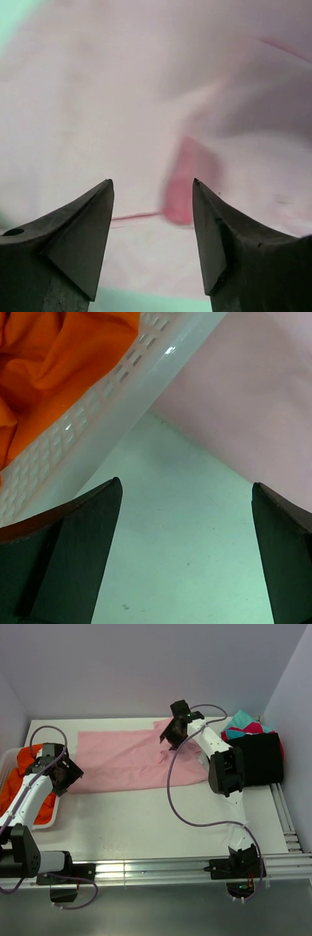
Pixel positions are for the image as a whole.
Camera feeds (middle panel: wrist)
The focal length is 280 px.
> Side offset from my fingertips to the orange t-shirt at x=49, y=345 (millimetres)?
Left: 79 mm.
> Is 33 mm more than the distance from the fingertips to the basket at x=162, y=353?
No.
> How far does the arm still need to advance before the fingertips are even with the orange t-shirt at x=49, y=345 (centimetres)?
Around 6.5 cm.
